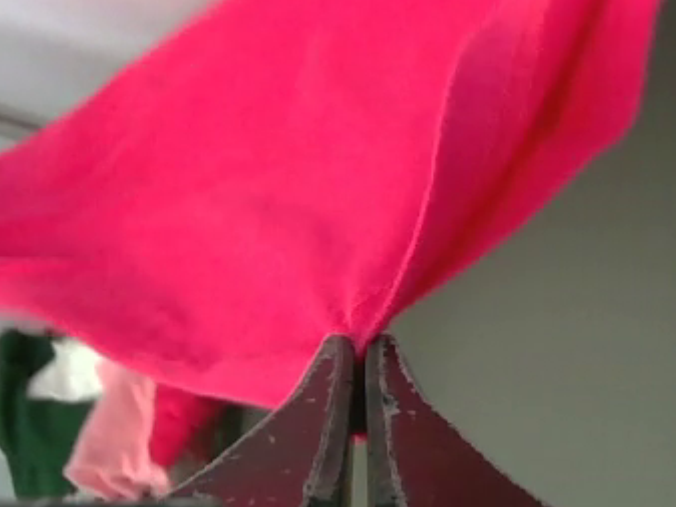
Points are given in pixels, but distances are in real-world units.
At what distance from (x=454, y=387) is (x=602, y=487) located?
0.144 m

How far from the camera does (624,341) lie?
1.682 feet

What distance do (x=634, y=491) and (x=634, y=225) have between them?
0.174m

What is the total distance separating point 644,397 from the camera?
49.4cm

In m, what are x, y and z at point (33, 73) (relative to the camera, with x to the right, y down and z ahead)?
(-0.315, -0.188, 0.825)

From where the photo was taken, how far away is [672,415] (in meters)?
0.478

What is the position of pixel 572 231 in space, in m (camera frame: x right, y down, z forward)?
(0.170, -0.016, 0.560)

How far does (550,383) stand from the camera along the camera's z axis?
54.9 cm

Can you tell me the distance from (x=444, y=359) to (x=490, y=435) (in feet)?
0.244

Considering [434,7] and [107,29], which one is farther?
[107,29]

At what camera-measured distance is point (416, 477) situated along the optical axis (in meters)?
0.079

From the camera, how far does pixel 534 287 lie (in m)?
0.575

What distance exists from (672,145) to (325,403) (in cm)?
47.9

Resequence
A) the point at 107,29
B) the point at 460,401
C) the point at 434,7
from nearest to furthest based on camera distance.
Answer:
1. the point at 434,7
2. the point at 460,401
3. the point at 107,29

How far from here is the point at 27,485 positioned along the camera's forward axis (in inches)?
34.90

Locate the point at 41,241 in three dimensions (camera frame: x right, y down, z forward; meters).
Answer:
(-0.136, -0.006, 0.367)

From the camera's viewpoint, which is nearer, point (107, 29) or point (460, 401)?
point (460, 401)

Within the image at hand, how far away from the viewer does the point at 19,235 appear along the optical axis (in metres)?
0.372

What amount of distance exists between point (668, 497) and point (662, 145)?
229 millimetres

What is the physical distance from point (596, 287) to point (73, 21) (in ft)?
1.616

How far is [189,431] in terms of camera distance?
73.1cm

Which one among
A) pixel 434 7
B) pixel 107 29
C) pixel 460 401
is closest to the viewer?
pixel 434 7
